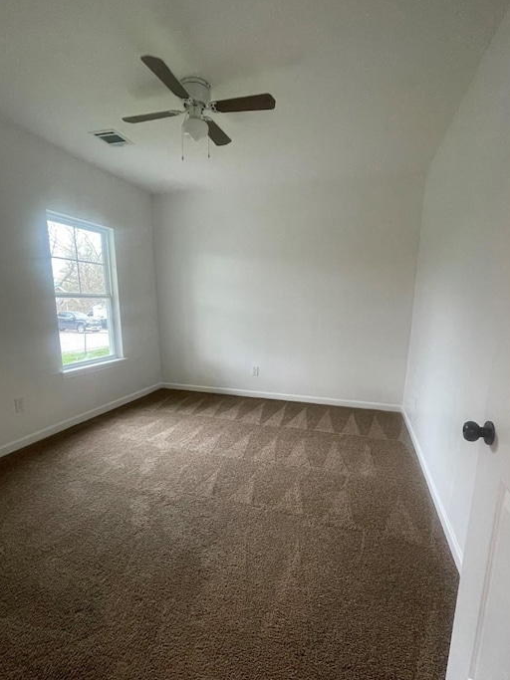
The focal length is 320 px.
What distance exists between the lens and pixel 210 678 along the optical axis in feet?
3.27

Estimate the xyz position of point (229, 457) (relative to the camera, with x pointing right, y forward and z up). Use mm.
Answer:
(-215, 2594, -1011)

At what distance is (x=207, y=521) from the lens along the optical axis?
1809 mm

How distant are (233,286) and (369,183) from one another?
189 cm

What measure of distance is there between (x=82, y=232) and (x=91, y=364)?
4.58ft

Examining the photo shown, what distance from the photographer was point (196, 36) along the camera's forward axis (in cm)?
179

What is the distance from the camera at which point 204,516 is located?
186cm

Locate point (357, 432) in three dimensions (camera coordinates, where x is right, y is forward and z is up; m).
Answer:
(1.03, 3.13, -0.96)

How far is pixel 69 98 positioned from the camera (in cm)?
233

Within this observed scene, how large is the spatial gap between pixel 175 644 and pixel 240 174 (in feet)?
12.7

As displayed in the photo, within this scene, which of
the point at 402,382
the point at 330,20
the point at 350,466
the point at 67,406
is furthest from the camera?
the point at 402,382

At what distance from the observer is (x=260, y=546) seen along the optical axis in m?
1.62

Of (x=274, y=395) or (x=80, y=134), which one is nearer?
(x=80, y=134)

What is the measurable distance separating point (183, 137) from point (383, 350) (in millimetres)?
2926

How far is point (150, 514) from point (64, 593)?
1.96 feet

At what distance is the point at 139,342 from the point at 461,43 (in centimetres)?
384

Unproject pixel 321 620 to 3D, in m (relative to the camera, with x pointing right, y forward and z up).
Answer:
(0.28, 1.21, -1.18)

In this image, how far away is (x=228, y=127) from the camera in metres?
2.65

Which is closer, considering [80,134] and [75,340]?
[80,134]

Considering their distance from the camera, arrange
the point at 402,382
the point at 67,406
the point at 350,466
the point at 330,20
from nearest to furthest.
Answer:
the point at 330,20, the point at 350,466, the point at 67,406, the point at 402,382

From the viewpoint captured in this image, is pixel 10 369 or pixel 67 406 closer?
pixel 10 369

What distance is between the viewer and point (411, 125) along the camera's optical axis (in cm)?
258

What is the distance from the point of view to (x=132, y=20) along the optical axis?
1.71 metres
